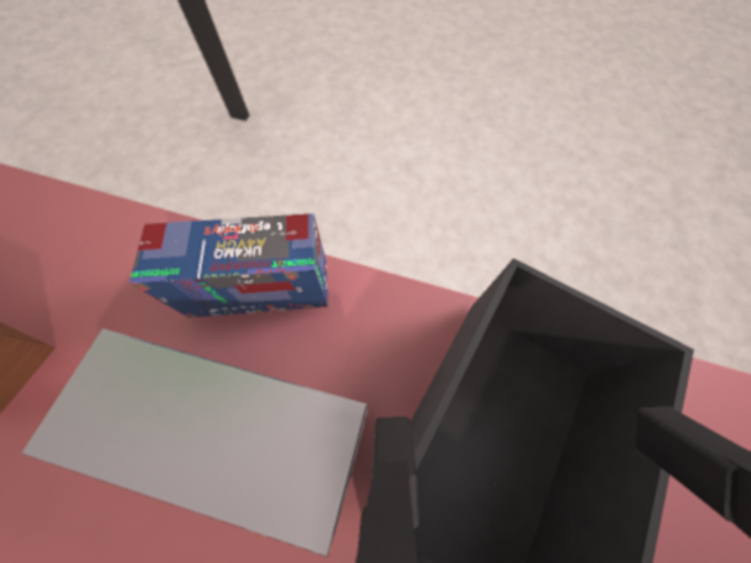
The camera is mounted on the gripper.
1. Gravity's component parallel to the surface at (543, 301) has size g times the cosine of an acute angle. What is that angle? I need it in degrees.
0
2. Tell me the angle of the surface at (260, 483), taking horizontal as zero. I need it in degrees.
0
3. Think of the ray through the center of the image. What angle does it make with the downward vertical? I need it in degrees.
24
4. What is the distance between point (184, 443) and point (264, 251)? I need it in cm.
9.7
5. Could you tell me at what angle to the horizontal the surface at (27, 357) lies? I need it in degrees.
90
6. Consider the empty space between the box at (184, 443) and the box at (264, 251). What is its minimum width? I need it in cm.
2.5
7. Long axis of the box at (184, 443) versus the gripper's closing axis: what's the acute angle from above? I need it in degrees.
17
